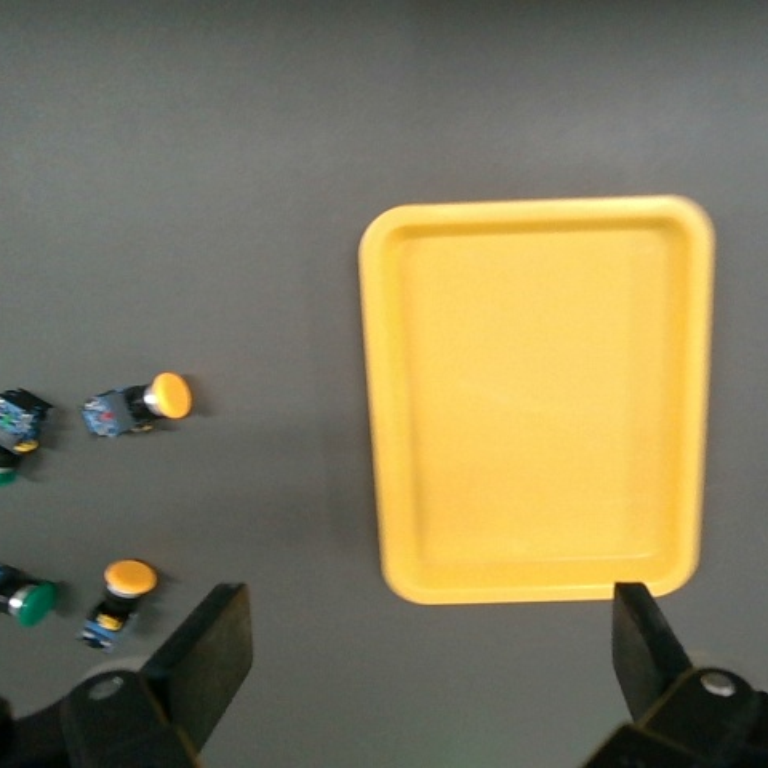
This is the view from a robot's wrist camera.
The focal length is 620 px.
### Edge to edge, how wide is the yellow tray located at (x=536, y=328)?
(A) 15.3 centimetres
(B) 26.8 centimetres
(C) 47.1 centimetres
B

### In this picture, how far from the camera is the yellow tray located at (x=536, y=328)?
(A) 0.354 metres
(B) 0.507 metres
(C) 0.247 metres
B

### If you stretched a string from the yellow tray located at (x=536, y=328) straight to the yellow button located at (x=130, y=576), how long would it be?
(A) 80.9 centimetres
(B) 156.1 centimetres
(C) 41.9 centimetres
C

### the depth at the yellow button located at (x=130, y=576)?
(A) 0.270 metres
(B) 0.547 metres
B

